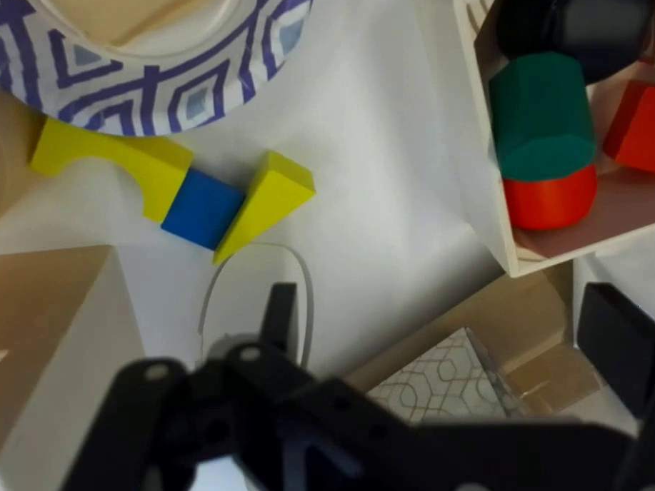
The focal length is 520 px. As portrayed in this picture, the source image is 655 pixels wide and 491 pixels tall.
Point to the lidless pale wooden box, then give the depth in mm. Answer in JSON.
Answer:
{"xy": [648, 225], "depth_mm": 244}

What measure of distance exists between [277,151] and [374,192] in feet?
0.19

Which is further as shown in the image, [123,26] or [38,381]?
[123,26]

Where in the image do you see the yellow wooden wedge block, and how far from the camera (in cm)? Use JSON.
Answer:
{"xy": [270, 199], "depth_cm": 24.9}

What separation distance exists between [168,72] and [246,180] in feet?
0.22

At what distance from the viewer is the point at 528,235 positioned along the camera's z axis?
10.05 inches

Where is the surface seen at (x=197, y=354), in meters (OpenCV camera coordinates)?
(-0.080, 0.067, 0.326)

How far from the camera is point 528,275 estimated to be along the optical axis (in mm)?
293

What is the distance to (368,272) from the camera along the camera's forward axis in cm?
31.2

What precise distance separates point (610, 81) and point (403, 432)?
251mm

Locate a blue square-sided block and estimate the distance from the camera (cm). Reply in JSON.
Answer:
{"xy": [203, 209], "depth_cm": 25.7}

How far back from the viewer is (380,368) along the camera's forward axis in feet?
1.04

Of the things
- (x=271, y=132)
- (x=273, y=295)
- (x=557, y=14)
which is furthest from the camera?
(x=271, y=132)

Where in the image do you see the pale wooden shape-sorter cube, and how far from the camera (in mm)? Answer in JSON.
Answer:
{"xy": [42, 334], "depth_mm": 209}

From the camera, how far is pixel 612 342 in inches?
5.45

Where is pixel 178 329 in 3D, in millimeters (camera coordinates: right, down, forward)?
(-89, 50, 315)

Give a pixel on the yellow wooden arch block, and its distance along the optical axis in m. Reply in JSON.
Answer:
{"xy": [145, 158], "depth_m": 0.232}

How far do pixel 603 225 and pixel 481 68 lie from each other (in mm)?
98

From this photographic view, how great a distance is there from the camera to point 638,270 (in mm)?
273

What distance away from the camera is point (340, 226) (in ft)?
0.97

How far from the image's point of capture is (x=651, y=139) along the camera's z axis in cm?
25.8

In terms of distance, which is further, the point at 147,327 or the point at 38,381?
the point at 147,327
